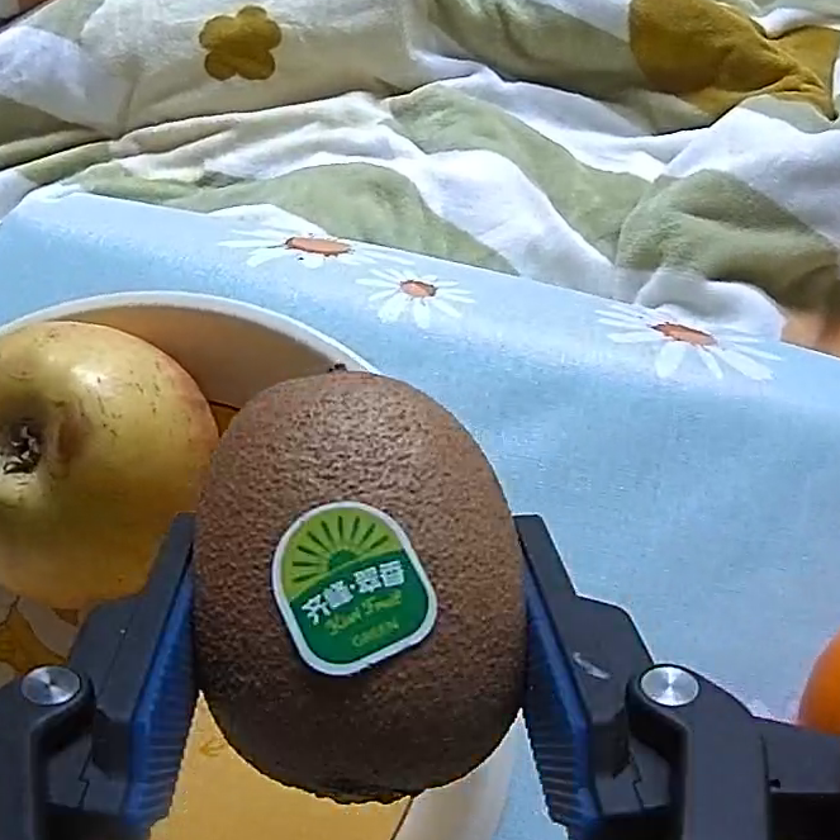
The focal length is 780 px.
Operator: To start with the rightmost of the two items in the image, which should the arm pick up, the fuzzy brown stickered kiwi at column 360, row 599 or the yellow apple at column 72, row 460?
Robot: the fuzzy brown stickered kiwi
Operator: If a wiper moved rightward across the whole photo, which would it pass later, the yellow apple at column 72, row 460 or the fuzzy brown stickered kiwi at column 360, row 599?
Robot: the fuzzy brown stickered kiwi
